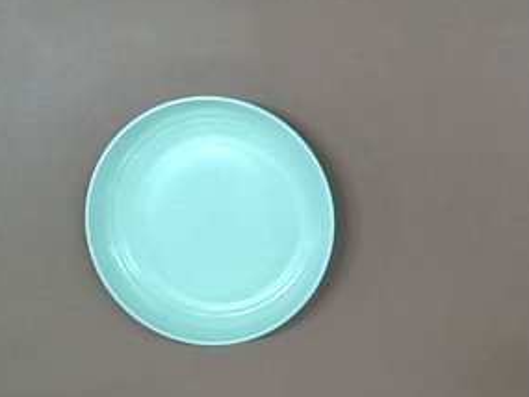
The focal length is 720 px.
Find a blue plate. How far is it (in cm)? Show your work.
Position in the image: (210, 219)
Opposite edges: (86, 220), (333, 220)
Apparent size = 333 − 86 = 247 px
True size ≈ 19.7 cm
Depth = focal length × true size / apparent size = 720 × 19.7 / 247 = 57.4 cm
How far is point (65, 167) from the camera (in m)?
0.591
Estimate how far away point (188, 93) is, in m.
0.582
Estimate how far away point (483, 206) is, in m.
0.585
